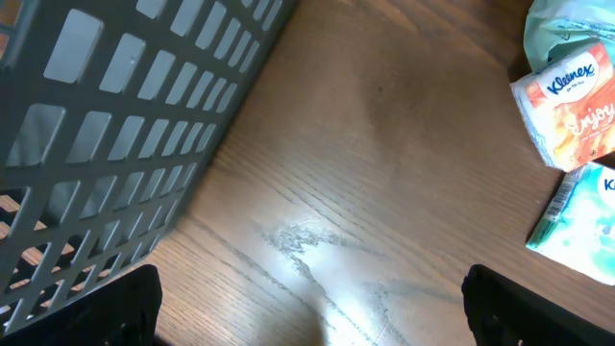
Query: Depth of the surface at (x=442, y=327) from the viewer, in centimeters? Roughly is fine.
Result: 27 centimeters.
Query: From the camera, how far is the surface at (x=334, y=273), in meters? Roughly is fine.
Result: 0.28 meters.
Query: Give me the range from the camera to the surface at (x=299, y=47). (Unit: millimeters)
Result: 280 millimeters.
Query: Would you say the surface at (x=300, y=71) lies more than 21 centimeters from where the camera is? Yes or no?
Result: Yes.
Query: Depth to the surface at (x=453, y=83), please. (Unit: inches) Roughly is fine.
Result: 10 inches.
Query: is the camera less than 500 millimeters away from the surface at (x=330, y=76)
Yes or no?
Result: Yes.
